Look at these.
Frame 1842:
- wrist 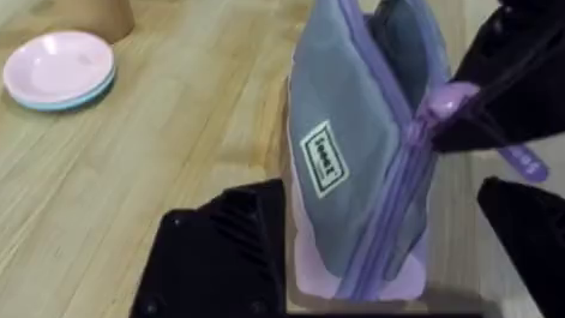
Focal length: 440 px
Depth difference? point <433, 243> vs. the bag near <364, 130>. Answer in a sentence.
Taking the bag near <364, 130> as the reference, point <433, 243> is farther away by 0.075m.

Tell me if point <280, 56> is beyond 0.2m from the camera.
yes

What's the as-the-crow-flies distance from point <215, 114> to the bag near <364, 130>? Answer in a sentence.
The Euclidean distance from point <215, 114> to the bag near <364, 130> measures 0.162m.

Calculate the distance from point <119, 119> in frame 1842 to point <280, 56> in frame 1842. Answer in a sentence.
Between point <119, 119> in frame 1842 and point <280, 56> in frame 1842, the distance is 0.145m.

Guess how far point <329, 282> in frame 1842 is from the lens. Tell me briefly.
The camera is separated from point <329, 282> in frame 1842 by 0.226m.

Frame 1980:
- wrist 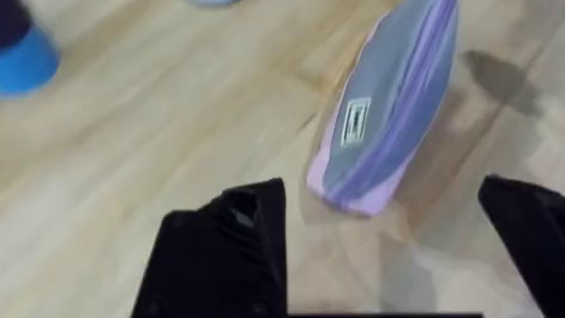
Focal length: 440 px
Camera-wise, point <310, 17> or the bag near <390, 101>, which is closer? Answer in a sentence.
Between point <310, 17> and the bag near <390, 101>, the one closer to the camera is the bag near <390, 101>.

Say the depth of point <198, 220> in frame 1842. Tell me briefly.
Measured from the camera, point <198, 220> in frame 1842 is 0.140m away.

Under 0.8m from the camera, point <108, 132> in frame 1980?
yes

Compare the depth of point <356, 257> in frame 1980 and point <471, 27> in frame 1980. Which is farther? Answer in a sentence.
Of point <356, 257> in frame 1980 and point <471, 27> in frame 1980, the more distant from the viewpoint is point <471, 27> in frame 1980.

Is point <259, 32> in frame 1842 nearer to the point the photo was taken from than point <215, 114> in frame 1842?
no

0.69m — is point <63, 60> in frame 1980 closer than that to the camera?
yes

